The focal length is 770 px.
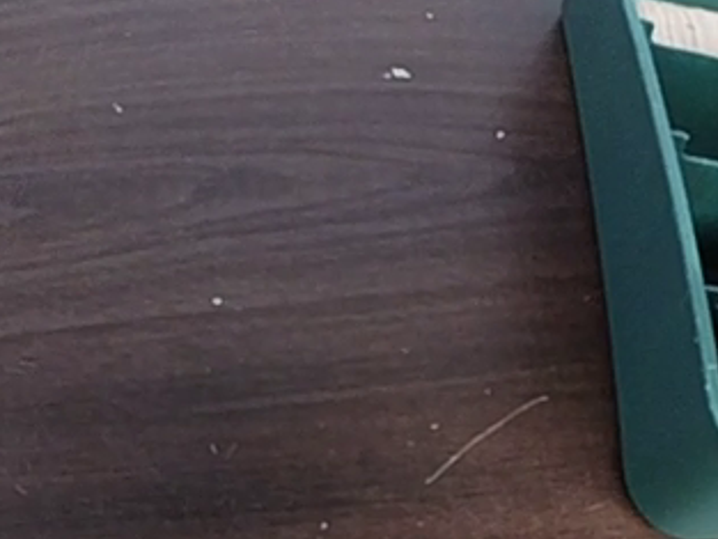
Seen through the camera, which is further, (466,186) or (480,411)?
(466,186)

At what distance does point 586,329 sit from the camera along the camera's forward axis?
285 mm

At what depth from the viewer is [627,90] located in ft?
0.86

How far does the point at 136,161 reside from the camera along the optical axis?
313mm

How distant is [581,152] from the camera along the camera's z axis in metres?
0.34

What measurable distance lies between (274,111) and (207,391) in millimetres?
133

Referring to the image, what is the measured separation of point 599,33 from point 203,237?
0.18 meters

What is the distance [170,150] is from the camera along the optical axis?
318 mm

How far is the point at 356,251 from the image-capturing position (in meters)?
0.30

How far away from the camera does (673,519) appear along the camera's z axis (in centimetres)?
22.2

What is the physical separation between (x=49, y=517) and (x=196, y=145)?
16.2cm

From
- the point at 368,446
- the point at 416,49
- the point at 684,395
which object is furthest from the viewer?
the point at 416,49

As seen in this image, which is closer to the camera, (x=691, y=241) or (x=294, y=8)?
(x=691, y=241)

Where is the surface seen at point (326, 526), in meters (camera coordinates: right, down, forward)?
(-0.011, 0.082, 0.238)

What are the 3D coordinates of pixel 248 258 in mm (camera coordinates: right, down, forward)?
(-42, -5, 291)

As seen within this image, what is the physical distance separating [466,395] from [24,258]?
0.584ft

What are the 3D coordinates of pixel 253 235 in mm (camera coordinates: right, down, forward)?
(-41, -14, 297)

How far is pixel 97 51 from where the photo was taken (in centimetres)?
35.0

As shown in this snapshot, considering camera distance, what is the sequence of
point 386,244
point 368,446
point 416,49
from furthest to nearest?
point 416,49 → point 386,244 → point 368,446

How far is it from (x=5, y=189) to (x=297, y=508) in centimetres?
18.2

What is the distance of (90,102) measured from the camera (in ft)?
1.09

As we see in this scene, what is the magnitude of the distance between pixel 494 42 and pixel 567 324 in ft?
0.53

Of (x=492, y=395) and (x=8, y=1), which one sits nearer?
(x=492, y=395)
